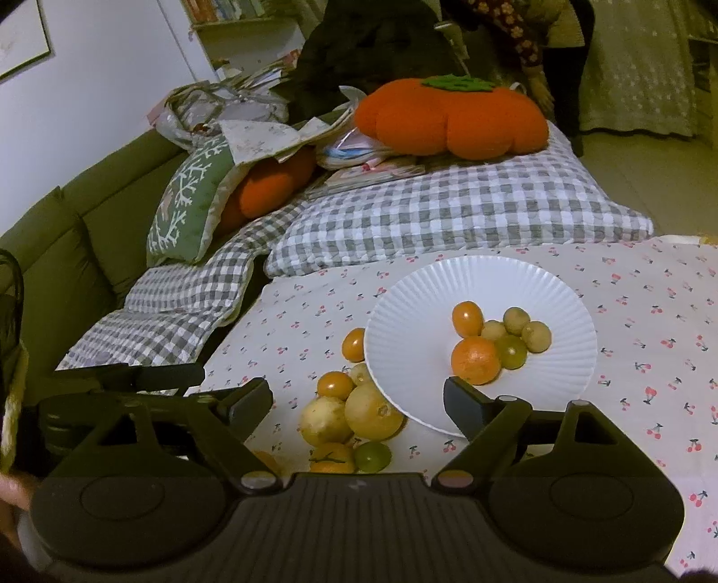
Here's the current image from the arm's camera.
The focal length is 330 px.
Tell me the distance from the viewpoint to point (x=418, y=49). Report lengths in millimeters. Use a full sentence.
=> The camera's distance to point (x=418, y=49) comes out to 834 mm.
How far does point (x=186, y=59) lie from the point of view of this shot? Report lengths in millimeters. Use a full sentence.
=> The depth of point (x=186, y=59) is 1153 mm.
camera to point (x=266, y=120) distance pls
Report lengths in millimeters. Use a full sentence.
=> The z-distance from the camera to point (x=266, y=120) is 912 mm.
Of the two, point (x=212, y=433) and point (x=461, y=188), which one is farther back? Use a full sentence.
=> Of point (x=212, y=433) and point (x=461, y=188), the more remote from the camera is point (x=461, y=188).
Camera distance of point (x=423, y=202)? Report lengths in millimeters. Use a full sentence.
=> The distance between the lens and point (x=423, y=202) is 462 mm.
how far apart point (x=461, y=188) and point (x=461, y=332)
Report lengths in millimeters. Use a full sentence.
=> The distance separating point (x=461, y=188) and point (x=461, y=332) is roughly 243 mm.
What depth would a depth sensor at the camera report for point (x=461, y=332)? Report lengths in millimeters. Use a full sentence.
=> The distance between the lens and point (x=461, y=332) is 310 mm.
